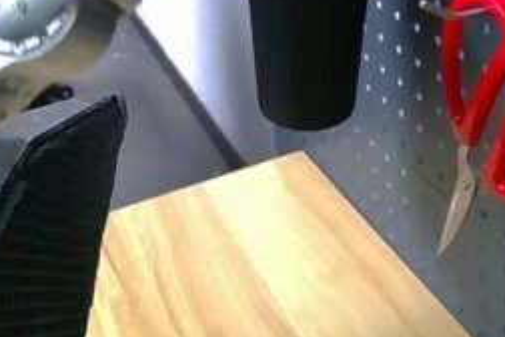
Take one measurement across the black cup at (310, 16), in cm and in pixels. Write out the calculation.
Real size ≈ 6.3 cm
Opposite edges: (251, 16), (365, 16)
Size in the image = 365 - 251 = 114 px
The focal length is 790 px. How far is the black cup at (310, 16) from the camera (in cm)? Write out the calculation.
Distance from the camera = focal length * real size / size in the image = 790 * 6.3 / 114 = 43.7 cm
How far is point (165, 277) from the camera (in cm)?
63.6
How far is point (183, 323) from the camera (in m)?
0.58
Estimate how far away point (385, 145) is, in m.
0.60
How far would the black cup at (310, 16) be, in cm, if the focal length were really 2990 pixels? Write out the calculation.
Distance from the camera = focal length * real size / size in the image = 2990 * 6.3 / 114 = 165.2 cm
